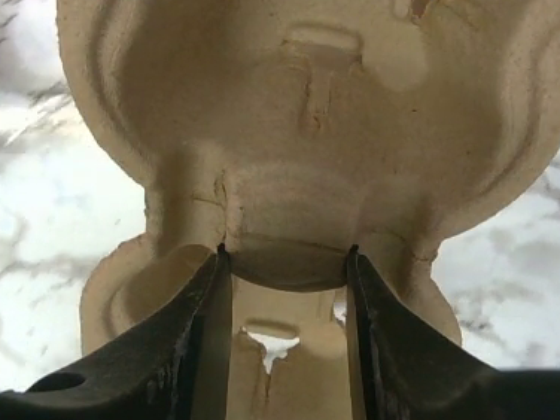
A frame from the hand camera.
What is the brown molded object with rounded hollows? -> a pulp cup carrier
Depth estimate for the spot at column 88, row 270, please. -> 344 mm.
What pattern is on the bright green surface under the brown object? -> The surface is white, with grey marbling.
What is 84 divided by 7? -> 12
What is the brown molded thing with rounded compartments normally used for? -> It is used to hold and carry several drinks at once.
